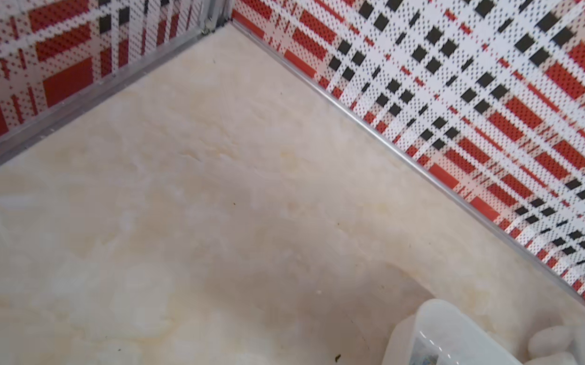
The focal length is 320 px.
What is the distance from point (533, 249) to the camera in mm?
662

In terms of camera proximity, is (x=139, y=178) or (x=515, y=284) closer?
(x=139, y=178)

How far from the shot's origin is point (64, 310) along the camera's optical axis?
10.57 inches

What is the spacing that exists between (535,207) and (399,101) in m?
0.35

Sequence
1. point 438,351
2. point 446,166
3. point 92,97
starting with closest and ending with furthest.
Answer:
point 438,351 → point 92,97 → point 446,166

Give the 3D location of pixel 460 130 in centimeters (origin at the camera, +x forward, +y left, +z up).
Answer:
(58.2, -31.6, 9.0)

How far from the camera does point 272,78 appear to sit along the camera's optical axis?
0.55m

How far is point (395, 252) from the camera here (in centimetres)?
45.8

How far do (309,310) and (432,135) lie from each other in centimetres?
42.7

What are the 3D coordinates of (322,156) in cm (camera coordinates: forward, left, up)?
(50.1, -4.9, 3.7)

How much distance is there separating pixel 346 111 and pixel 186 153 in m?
0.32

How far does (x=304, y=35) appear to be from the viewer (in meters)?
0.59

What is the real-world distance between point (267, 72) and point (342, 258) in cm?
32.0

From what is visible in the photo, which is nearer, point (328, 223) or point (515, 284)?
point (328, 223)

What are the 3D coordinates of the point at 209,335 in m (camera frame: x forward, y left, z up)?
(0.299, 0.078, -0.138)

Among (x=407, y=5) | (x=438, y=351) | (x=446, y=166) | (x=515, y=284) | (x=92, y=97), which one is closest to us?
(x=438, y=351)

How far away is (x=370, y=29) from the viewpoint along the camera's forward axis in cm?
54.2

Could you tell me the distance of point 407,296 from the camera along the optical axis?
42.4cm

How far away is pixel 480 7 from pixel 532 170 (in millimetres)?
302

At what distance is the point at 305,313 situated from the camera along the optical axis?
1.148 feet

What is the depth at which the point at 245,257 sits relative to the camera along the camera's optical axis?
357mm

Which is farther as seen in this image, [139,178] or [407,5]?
[407,5]

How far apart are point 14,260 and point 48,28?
0.715ft
